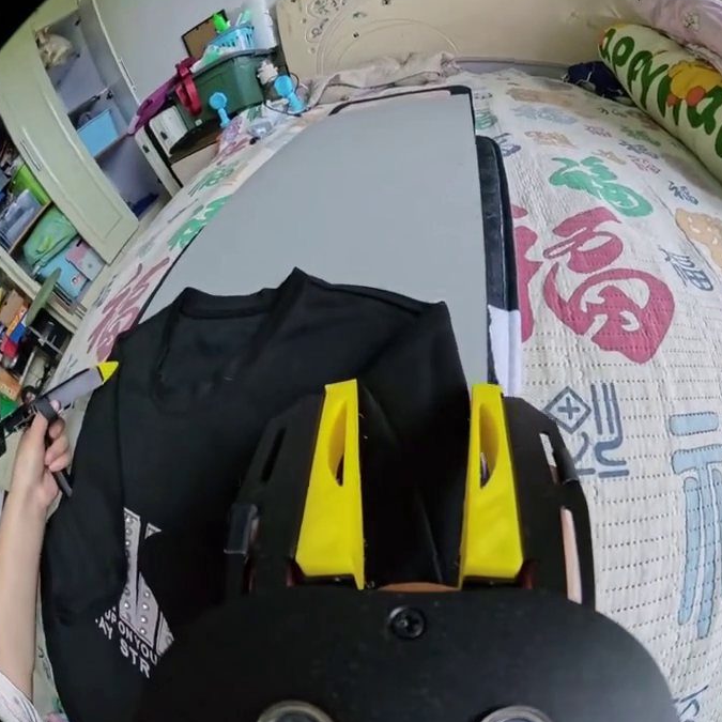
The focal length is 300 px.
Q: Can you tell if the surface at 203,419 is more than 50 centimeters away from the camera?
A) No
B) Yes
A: A)
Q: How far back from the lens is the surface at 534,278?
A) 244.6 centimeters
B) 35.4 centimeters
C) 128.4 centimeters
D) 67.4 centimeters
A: B)
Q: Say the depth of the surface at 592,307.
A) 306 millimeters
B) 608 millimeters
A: A)
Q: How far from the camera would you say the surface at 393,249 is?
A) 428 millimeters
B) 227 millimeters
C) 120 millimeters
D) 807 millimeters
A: A)
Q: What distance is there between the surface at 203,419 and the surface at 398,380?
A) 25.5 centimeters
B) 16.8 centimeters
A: A)
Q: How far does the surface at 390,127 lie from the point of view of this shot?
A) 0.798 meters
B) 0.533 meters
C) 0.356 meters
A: A)
